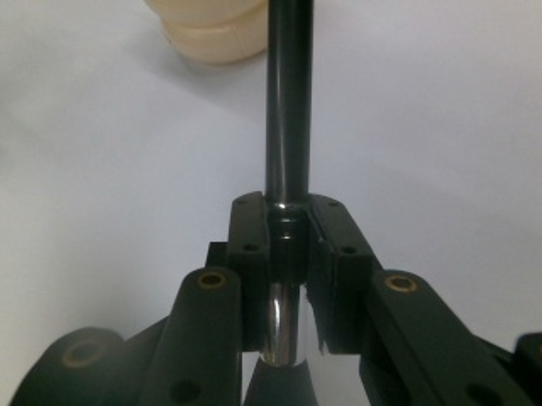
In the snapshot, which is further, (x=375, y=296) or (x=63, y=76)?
(x=63, y=76)

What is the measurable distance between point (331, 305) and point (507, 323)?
0.119m

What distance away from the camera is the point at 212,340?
0.169 ft

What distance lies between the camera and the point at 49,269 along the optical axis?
0.219 metres

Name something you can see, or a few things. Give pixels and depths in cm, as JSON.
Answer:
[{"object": "brush", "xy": [287, 127], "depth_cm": 8.2}]

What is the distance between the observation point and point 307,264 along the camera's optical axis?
0.089m

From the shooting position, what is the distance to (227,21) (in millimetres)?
221

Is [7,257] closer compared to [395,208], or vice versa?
[395,208]

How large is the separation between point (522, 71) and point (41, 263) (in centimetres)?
29.5

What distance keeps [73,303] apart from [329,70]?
0.677 feet

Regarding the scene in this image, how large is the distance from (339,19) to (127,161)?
0.556 ft

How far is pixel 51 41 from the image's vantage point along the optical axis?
32.6 centimetres

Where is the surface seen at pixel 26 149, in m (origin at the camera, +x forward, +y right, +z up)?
(0.272, -0.188, 0.041)

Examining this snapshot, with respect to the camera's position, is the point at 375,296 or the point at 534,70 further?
the point at 534,70

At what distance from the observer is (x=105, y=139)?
0.833 feet

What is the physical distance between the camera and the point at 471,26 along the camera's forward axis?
0.710 feet

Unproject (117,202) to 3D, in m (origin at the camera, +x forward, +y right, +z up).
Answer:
(0.228, -0.097, 0.001)

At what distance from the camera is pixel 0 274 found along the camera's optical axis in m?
0.227
